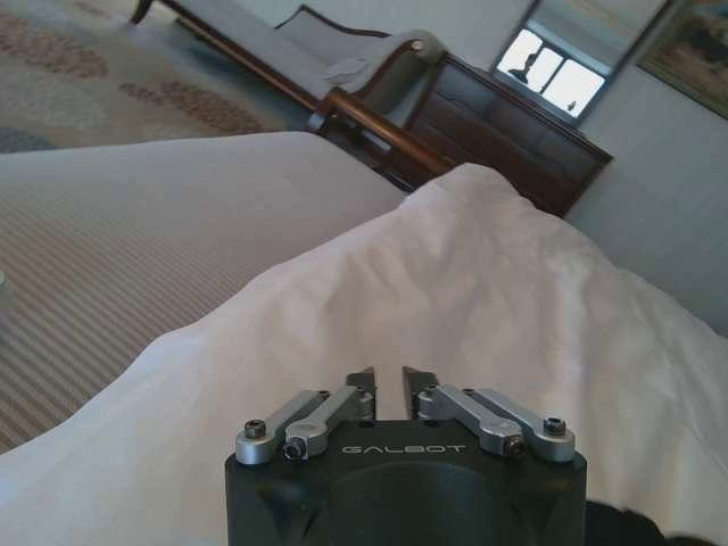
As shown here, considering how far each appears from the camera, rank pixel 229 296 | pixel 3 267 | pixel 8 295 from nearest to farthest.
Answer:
pixel 8 295 → pixel 3 267 → pixel 229 296

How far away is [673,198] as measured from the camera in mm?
2871

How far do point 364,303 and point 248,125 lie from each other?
94.46 inches

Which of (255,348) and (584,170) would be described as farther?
(584,170)

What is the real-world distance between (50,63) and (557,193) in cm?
261.3

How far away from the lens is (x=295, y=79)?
2.673 metres

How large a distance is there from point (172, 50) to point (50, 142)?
1741 millimetres

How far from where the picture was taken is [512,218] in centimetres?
103.6

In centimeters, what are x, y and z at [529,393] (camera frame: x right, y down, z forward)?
(15.3, 10.7, 41.9)

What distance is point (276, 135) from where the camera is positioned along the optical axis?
1200 millimetres

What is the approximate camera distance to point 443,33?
298.9 centimetres

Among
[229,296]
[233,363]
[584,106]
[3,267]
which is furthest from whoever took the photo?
[584,106]

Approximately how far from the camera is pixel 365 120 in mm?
1433

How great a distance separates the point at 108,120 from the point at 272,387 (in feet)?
6.349

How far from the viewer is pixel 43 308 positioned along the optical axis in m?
0.431

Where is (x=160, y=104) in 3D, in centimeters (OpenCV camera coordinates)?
(-97.6, -83.1, 212.1)

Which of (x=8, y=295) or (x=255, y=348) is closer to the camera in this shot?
(x=255, y=348)

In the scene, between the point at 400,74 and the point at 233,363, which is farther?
the point at 400,74

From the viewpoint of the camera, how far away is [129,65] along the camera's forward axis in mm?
2293

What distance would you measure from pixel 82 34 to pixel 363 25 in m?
1.750

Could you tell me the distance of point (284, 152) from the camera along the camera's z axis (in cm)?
112.1

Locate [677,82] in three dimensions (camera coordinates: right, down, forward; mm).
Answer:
(1868, -1177, 2669)

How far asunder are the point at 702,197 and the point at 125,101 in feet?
10.870
